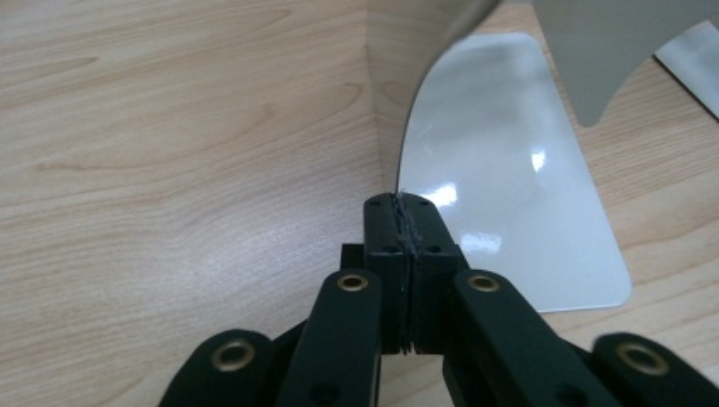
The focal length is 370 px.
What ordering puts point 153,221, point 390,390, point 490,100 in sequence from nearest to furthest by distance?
point 390,390 < point 153,221 < point 490,100

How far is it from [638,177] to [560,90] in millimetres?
51

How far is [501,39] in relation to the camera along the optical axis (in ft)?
0.609

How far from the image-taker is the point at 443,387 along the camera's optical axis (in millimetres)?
116

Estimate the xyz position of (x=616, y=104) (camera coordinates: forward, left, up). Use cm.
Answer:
(16.8, -11.9, 4.6)

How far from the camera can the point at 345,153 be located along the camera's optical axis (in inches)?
6.10

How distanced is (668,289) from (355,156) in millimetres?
126

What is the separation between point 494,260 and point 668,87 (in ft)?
0.426

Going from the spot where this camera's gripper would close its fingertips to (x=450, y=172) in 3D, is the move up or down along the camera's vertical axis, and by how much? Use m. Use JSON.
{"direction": "up", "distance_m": 0.019}

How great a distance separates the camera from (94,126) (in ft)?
0.523

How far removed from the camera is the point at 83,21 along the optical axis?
188 mm

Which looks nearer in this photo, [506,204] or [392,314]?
[392,314]

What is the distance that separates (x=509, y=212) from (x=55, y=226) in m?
0.175

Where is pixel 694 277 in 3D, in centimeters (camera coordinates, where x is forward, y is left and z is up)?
(13.3, -12.2, -2.7)

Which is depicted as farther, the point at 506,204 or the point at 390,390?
the point at 506,204

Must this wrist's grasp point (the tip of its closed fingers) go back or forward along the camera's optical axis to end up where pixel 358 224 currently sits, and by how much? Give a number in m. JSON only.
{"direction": "forward", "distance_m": 0.028}

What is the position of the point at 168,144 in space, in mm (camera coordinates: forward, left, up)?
(156, 81, 25)

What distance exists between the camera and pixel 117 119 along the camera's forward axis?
0.161 metres

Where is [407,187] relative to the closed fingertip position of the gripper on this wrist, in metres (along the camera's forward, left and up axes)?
(0.036, -0.009, 0.013)

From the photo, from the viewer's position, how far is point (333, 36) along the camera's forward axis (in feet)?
0.611

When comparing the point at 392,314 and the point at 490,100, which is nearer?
the point at 392,314

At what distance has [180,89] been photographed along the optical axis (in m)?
0.169

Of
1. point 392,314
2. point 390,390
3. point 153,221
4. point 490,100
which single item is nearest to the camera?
point 392,314

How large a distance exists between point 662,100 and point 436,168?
0.115 m

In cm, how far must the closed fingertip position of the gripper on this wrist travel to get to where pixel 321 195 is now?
4.3

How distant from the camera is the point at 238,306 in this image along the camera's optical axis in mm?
127

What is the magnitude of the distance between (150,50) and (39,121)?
0.190 ft
